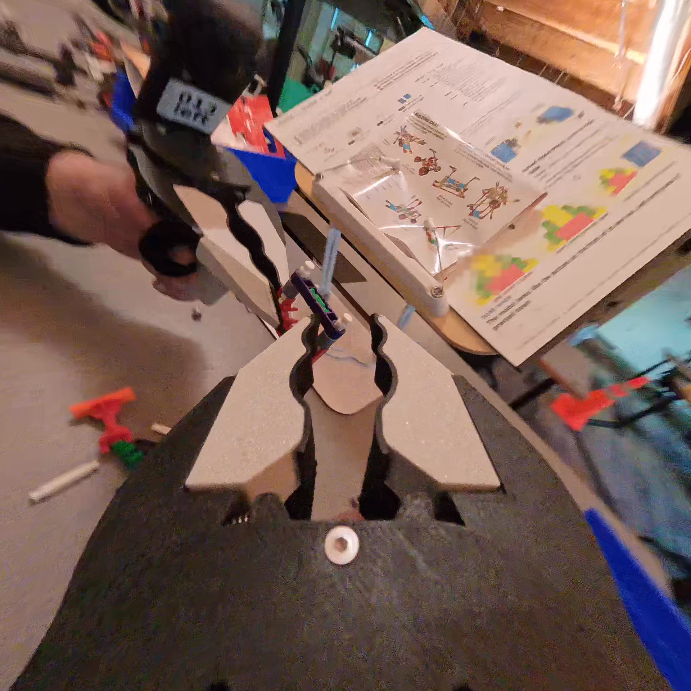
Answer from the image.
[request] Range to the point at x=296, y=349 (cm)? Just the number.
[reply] 10.5
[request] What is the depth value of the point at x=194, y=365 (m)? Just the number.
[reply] 0.294
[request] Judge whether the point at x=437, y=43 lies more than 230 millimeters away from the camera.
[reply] Yep.
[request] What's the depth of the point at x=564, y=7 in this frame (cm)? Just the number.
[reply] 401.8
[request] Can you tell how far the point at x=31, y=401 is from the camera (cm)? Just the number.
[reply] 21.1
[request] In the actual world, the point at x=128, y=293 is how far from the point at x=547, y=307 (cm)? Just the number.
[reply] 41.6
